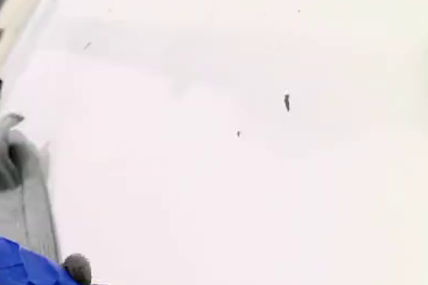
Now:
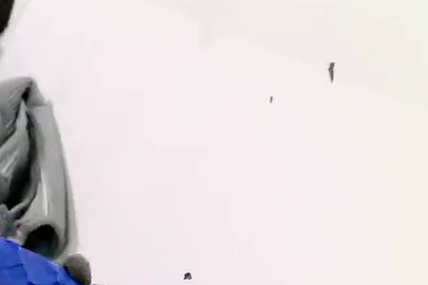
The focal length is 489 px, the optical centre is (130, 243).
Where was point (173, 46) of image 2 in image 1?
[147, 99]
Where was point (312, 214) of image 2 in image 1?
[287, 227]
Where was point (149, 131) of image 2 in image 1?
[134, 176]
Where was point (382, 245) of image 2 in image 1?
[351, 245]
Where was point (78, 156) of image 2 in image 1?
[72, 208]
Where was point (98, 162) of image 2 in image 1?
[91, 210]
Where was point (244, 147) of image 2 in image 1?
[221, 178]
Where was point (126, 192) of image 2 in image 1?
[119, 233]
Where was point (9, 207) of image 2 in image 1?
hidden
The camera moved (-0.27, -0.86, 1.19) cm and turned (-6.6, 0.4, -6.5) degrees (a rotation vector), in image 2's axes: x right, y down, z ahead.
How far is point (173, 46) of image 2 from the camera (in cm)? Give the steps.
Same point in image 1: (147, 99)
Lens distortion: small
With the camera's turn undone = (147, 99) rotated by (6.6, -0.4, 6.5) degrees = (164, 38)
Shift in x = 164 - 173 = -9 px, too small to triangulate
Estimated depth: about 23.5 cm
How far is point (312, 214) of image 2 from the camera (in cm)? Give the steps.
Same point in image 1: (287, 227)
Lens distortion: small
With the camera's turn undone = (287, 227) rotated by (6.6, -0.4, 6.5) degrees = (289, 188)
Shift in y = 188 - 214 = -26 px
Pixels from centre = 188 - 243 = -55 px
Depth = (focal length * move down - pixels from centre * move ahead) / shift = (489 * (-0.86) - (-55) * 1.19) / (-26) = (-420.54 - (-65.45)) / (-26) = -355.09 / (-26) = 13.7 cm
